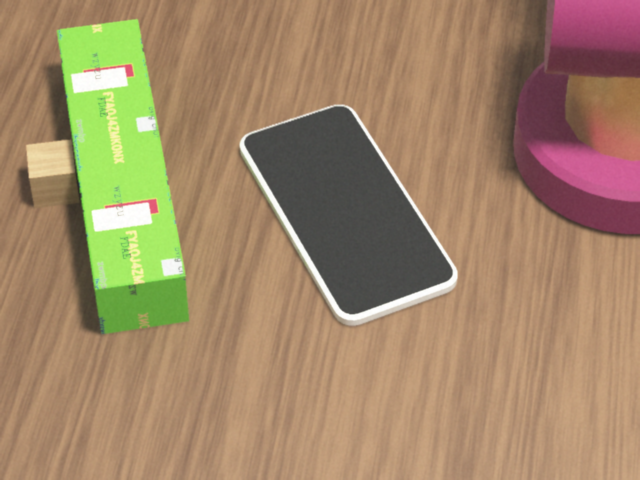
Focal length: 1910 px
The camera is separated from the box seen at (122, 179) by 103.0 centimetres.
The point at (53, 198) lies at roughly 106.5 centimetres from the camera.
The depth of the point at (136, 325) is 101.1 centimetres.
